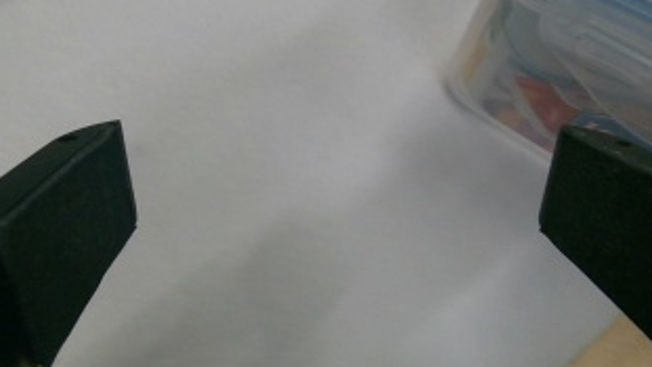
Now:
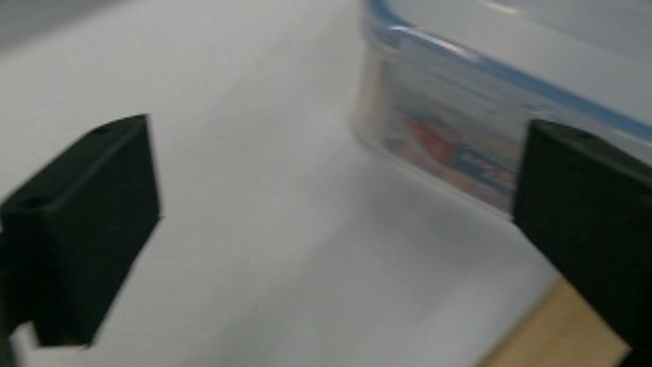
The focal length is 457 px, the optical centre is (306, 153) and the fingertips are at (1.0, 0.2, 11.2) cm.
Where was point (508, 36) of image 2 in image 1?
out of view
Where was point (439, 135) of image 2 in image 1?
[562, 99]
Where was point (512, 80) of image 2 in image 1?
out of view
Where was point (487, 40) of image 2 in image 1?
out of view
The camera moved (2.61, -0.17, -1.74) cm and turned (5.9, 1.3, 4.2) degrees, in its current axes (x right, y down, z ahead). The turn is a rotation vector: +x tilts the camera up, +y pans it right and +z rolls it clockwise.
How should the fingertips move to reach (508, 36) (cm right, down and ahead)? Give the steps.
In image 1: out of view, so can't triangulate
Depth ≈ 12.8 cm
Right of the camera = (x − centre x) × depth / focal length = (508 − 306) × 12.8 / 457 = 5.7 cm
Down from the camera = (y − centre y) × depth / focal length = (36 − 153) × 12.8 / 457 = -3.3 cm
From the fingertips = (right, down, depth) − fingertips = (5.7, -3.3, 12.8) − (1.0, 0.2, 11.2) = (4.7, -3.5, 1.6) cm
Between the fingers? no
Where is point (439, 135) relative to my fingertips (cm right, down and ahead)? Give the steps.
In image 1: (562, 99)
Lens distortion: small
Without the rotation = (562, 99) rotated by (-5.9, -1.3, -4.2) degrees = (544, 129)
Disparity in x = 544 − 439 = 105 px
Pixels from centre = 544 − 306 = 238 px
Depth = (focal length × move right − pixels from centre × move ahead) / disparity = (457 × 2.61 − 238 × (-1.74)) / 105 = (1192.77 − (-414.12)) / 105 = 1606.89 / 105 = 15.3 cm
Right of the camera = (x − centre x) × depth / focal length = (439 − 306) × 15.3 / 457 = 4.5 cm
Down from the camera = (y − centre y) × depth / focal length = (135 − 153) × 15.3 / 457 = -0.6 cm
From the fingertips = (right, down, depth) − fingertips = (4.5, -0.6, 15.3) − (1.0, 0.2, 11.2) = (3.5, -0.8, 4.1) cm
Between the fingers? no
